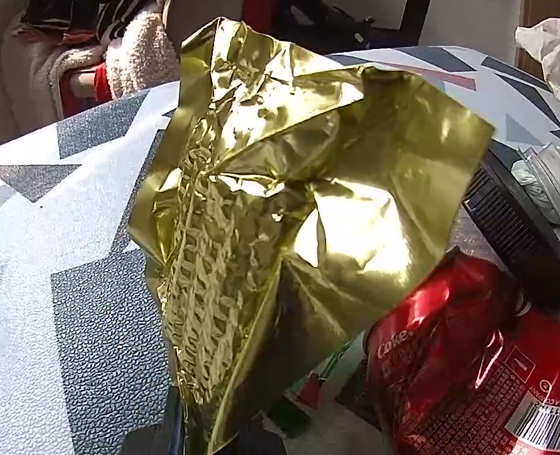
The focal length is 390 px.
Query: Relative to the camera, is the crumpled gold foil wrapper located at (x=286, y=211) nearer than the crushed red cola can located at (x=502, y=408)?
Result: yes
Query: Okay, point (x=450, y=421) versus point (x=436, y=19): which one's closer to the camera?
Result: point (x=450, y=421)
Query: what depth is point (x=122, y=374) at
Round it. Write numbers in words.
Result: fifteen centimetres
